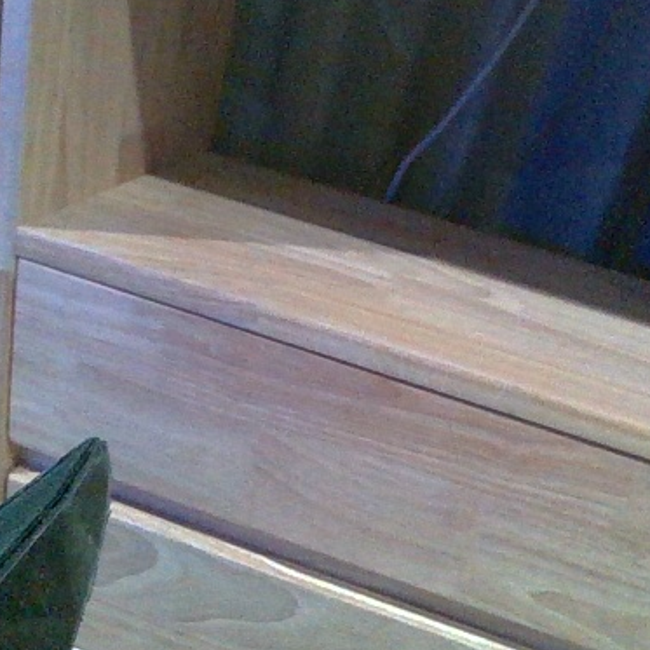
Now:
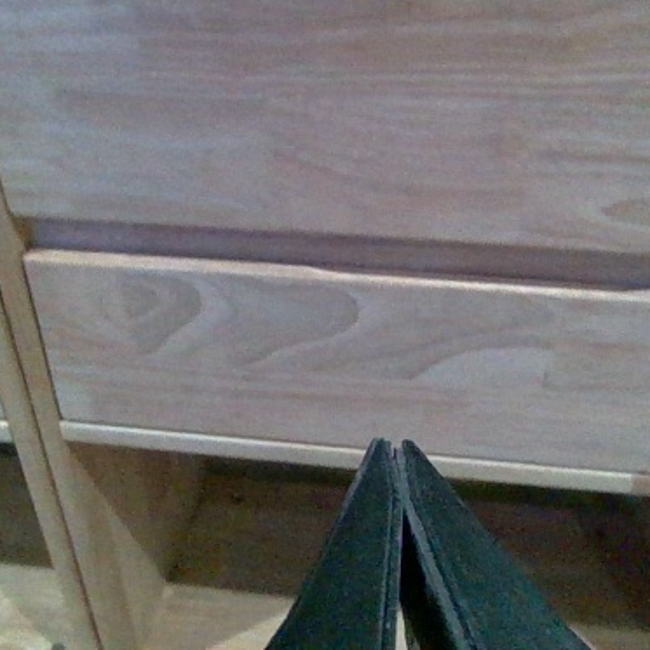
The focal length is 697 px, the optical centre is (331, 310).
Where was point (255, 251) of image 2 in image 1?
[216, 530]
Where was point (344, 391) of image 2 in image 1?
out of view
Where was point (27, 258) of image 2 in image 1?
[11, 477]
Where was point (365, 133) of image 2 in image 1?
[336, 475]
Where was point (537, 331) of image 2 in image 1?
out of view
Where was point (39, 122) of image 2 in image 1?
[57, 381]
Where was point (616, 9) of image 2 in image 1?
[569, 447]
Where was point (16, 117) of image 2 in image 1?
[39, 372]
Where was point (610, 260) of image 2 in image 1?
[531, 631]
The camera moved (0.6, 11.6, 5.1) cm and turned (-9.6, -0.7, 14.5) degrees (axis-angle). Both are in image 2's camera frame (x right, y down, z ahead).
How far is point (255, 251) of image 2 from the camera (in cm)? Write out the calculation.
In image 1: (216, 530)
Lens distortion: small
Without the rotation = (216, 530) rotated by (9.6, 0.7, -14.5) degrees = (271, 427)
Parallax in y = 427 - 251 = 176 px
Pixels from centre = 427 - 310 = 117 px
Depth = (focal length * move down - pixels from centre * move ahead) / parallax = (697 * 11.6 - 117 * 5.1) / 176 = (8085.2 - 596.7) / 176 = 7488.5 / 176 = 42.5 cm
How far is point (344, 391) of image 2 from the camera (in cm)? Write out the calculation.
In image 1: out of view, so can't triangulate
Depth by eye: about 46.2 cm
